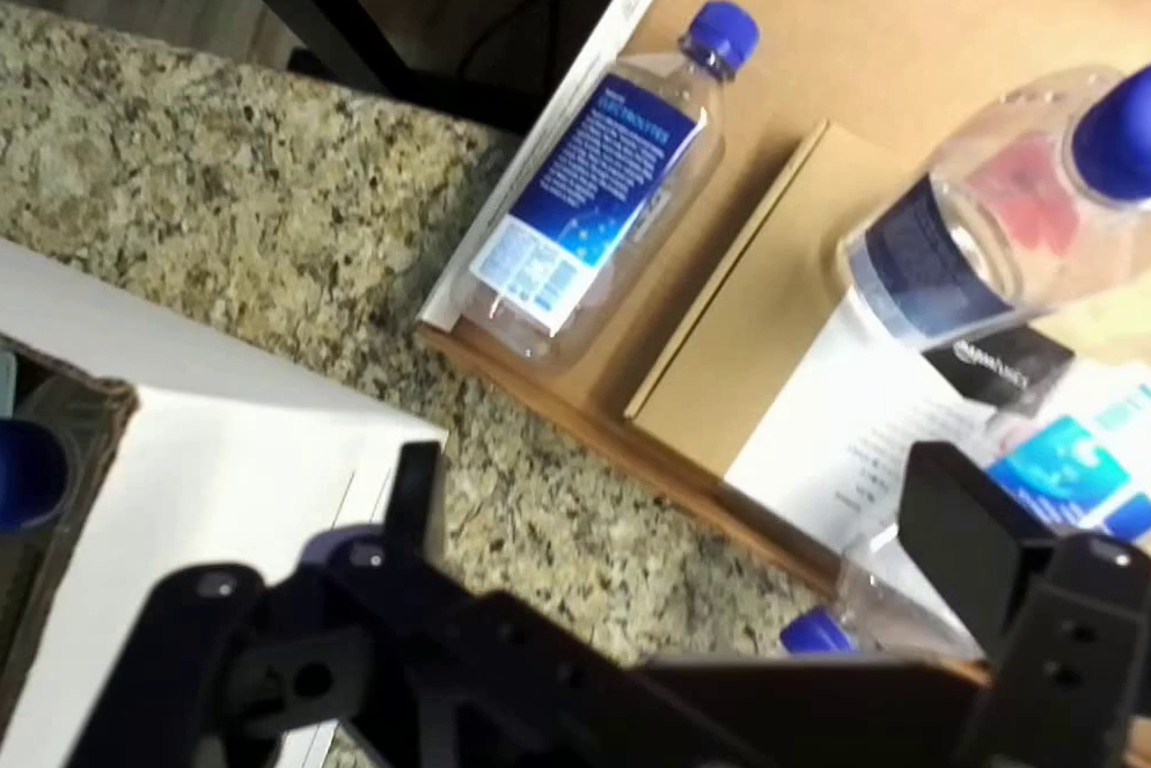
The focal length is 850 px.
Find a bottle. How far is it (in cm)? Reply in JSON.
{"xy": [1053, 203], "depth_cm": 22.5}
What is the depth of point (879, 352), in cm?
37.4
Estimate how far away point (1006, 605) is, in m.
0.13
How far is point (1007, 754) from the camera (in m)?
0.07
